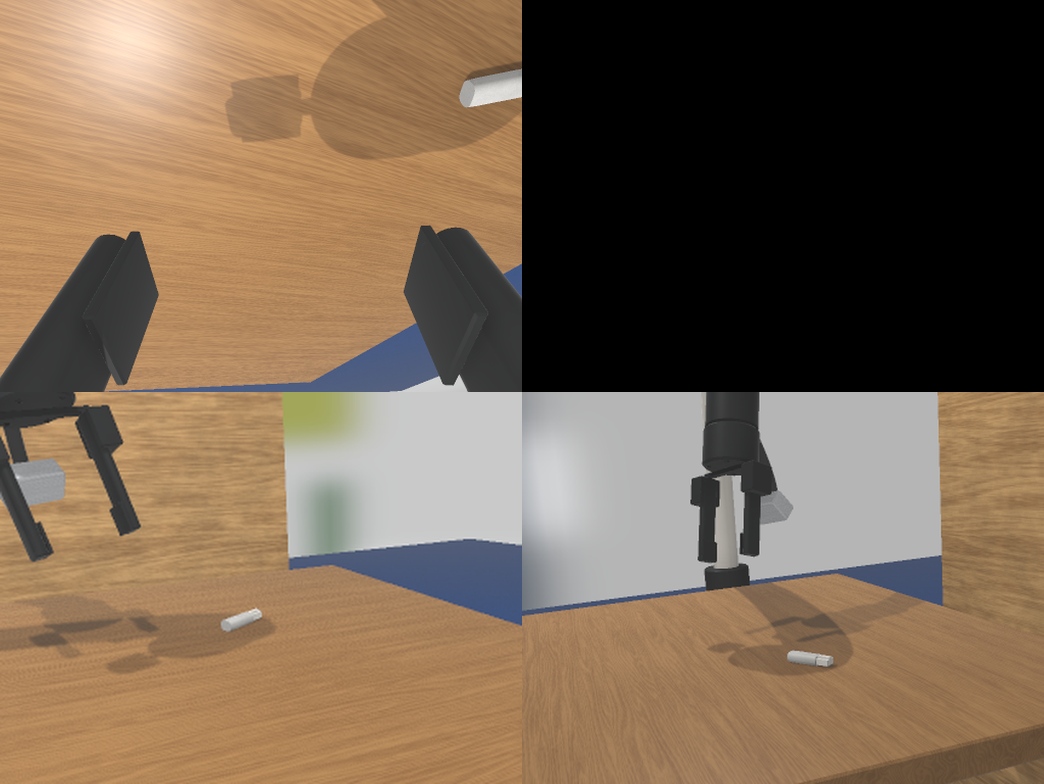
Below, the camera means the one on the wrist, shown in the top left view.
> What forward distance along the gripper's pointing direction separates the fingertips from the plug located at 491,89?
11 cm
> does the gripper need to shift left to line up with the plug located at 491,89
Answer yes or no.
no
